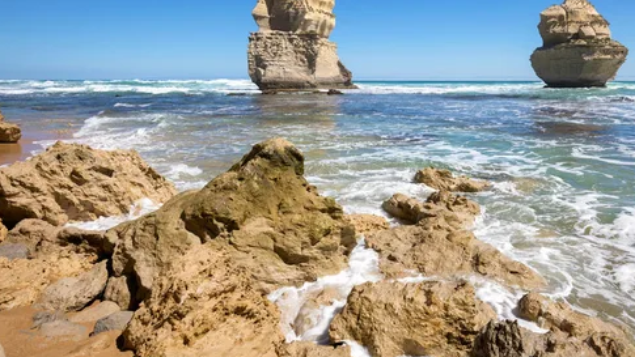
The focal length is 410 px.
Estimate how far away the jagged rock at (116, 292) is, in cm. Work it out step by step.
Endpoints: (122, 275), (122, 310)
Real span ≈ 26.5 cm
Span in the image = 310 − 275 = 35 px
Distance from the camera = focal length × real span / span in the image = 410 × 26.5 / 35 = 310.4 cm
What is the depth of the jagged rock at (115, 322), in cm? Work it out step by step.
Endpoints: (91, 333), (133, 312)
Real span ≈ 31.6 cm
Span in the image = √((133 − 91)² + (333 − 312)²) = 47 px
Distance from the camera = focal length × real span / span in the image = 410 × 31.6 / 47 = 275.7 cm
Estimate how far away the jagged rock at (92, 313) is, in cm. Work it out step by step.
Endpoints: (73, 322), (114, 303)
Real span ≈ 32.6 cm
Span in the image = √((114 − 73)² + (322 − 303)²) = 45 px
Distance from the camera = focal length × real span / span in the image = 410 × 32.6 / 45 = 297.0 cm
